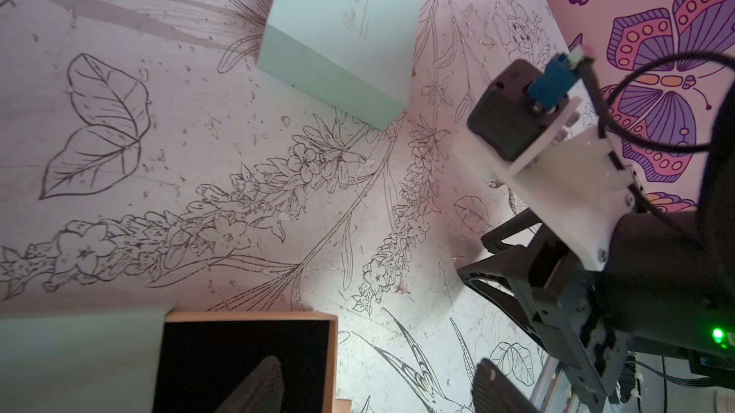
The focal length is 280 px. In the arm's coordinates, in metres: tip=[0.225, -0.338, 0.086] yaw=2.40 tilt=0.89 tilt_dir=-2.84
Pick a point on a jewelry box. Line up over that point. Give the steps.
Jewelry box: pixel (77, 381)
Going straight down, the gripper lands at: (329, 352)
Gap right in the image ≈ -0.086 m
Gap up in the image ≈ 0.000 m
Image right, in the arm's axes = (cos(yaw), sin(yaw)) = (cos(2.40), sin(2.40)) = (-0.737, 0.675)
Image up, in the arm's axes = (-sin(yaw), cos(yaw)) = (-0.675, -0.737)
Move = gap right · image right + gap up · image up = -0.086 · (-0.737, 0.675) + 0.000 · (-0.675, -0.737) = (0.063, -0.058) m
Target = tip + move = (0.225, -0.338) + (0.063, -0.058) = (0.288, -0.396) m
Distance to move = √(0.063² + (-0.058)²) = 0.086 m
Lined up already (within 0.02 m)? 0.086 ≥ 0.02, so no
